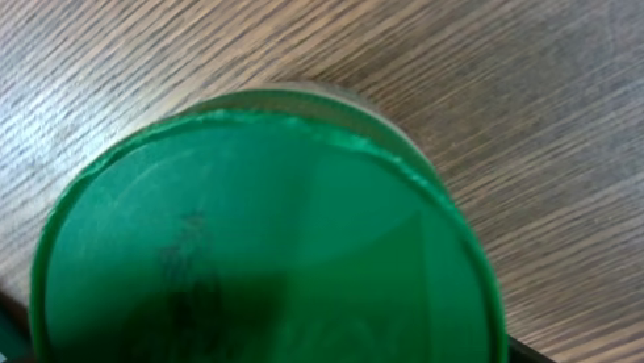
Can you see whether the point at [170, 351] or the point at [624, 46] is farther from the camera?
The point at [624, 46].
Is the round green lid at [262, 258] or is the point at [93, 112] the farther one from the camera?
The point at [93, 112].
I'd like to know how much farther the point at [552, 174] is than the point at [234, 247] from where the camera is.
3 in.
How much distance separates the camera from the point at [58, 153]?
5 in.
